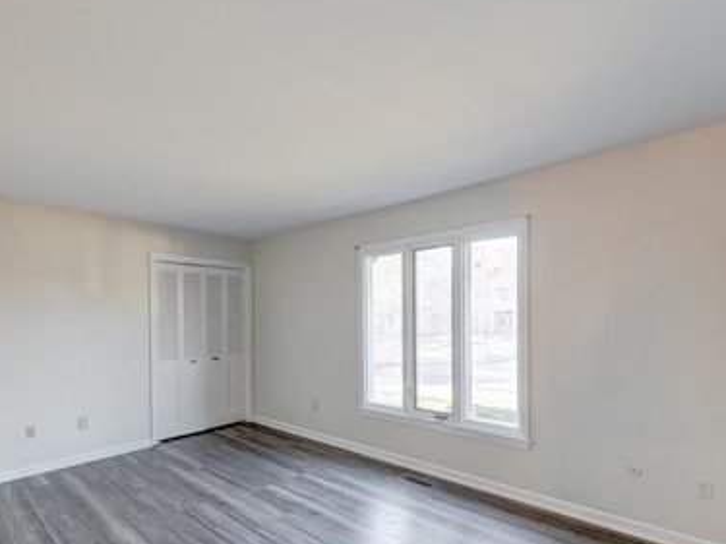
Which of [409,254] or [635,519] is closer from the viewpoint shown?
[635,519]

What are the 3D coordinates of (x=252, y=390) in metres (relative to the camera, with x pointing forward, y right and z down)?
(5.30, -1.48, 1.57)

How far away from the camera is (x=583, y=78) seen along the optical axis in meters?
2.13

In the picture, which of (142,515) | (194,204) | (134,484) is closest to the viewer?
(142,515)

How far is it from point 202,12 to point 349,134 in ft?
3.75

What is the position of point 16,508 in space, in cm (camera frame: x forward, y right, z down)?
(267, -253, 172)

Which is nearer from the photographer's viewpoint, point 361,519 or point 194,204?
point 361,519

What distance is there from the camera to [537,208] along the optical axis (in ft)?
10.8

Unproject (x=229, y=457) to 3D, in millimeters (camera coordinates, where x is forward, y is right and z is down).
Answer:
(3882, -1335, 1840)

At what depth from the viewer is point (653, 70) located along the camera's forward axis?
2.10 meters

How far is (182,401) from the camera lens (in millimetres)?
4575

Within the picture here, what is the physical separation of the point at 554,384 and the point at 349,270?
2.17 metres

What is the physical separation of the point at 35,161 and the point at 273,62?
2018 millimetres

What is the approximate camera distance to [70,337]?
373 centimetres

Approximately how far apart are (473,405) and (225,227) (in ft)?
10.5

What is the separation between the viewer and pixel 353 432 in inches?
166

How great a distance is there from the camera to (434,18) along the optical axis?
5.51 feet

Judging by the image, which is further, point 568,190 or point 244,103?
point 568,190

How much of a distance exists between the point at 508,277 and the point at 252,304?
326 cm

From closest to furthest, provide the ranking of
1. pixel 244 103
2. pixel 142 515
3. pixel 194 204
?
pixel 244 103 → pixel 142 515 → pixel 194 204

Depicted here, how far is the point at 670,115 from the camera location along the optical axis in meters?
2.54

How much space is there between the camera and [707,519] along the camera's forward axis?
2464 millimetres

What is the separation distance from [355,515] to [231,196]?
270 centimetres
